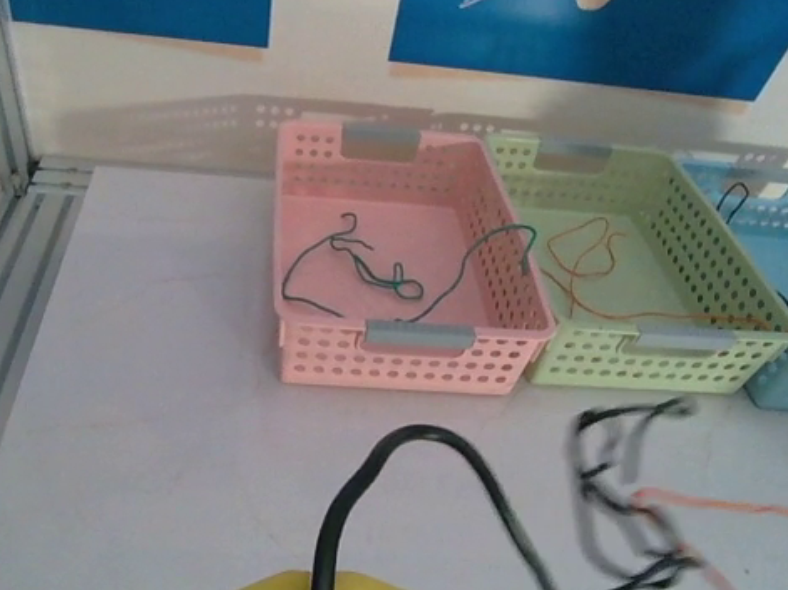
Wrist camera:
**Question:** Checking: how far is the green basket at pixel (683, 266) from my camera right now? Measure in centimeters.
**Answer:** Approx. 65.7 cm

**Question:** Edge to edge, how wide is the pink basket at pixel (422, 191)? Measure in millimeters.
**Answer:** Approx. 239 mm

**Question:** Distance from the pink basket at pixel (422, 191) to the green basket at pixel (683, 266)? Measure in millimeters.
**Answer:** Approx. 274 mm

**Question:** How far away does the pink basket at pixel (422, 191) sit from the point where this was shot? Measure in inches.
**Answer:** Approx. 27.6 in

